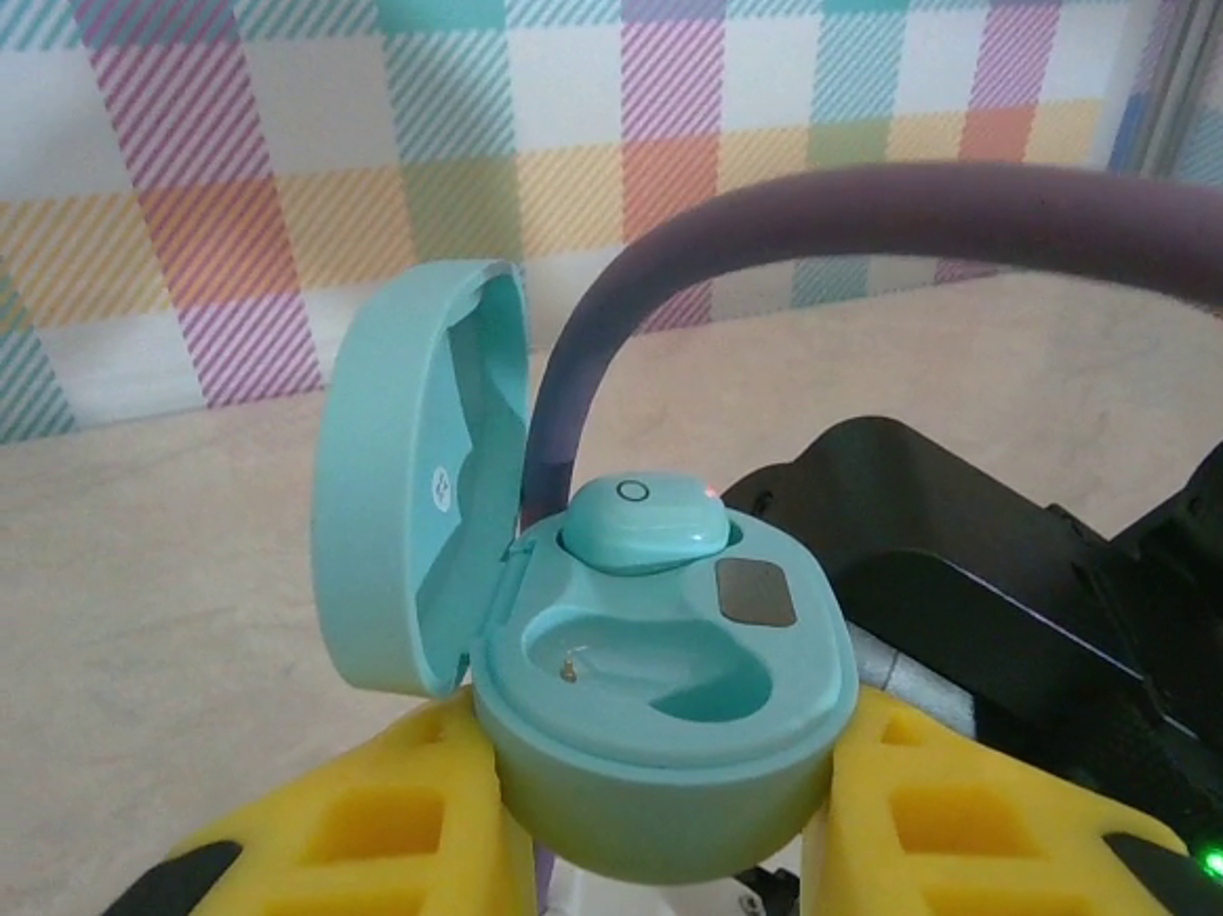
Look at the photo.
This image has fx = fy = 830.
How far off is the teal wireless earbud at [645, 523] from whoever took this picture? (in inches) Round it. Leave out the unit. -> 4
